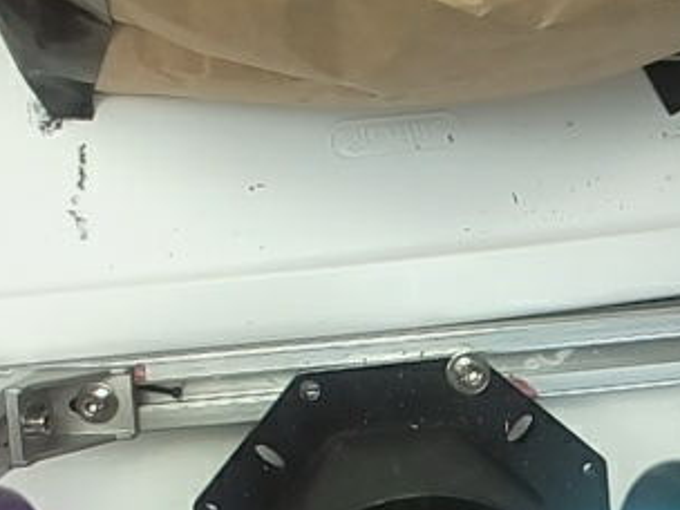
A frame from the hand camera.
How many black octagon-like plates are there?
Just one
Is the spot at (417, 206) out past 50 cm from the camera? (Y/N)
N.
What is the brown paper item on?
The brown paper item is on a white plastic surface.
Tell me the distance from the viewpoint to the point at (16, 325). (in cm)
27.0 cm.
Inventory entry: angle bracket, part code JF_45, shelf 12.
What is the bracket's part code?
JF_45
The point at (336, 211) is less than 10 cm from camera, true? (Y/N)
N.
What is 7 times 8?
Seven times eight is 56.
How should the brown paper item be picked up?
Gently, without tearing it
